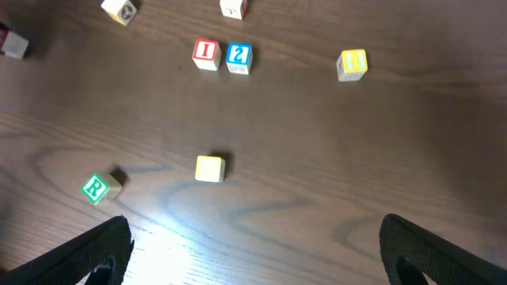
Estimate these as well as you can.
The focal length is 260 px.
Prompt: how far left right up down to get on the white turtle block at (120, 12)
Response: Left 19.5 cm, up 8.9 cm

Prompt: In the approach direction, what's the distance between the fingertips and the white turtle block at (120, 12)?
Response: About 34.9 cm

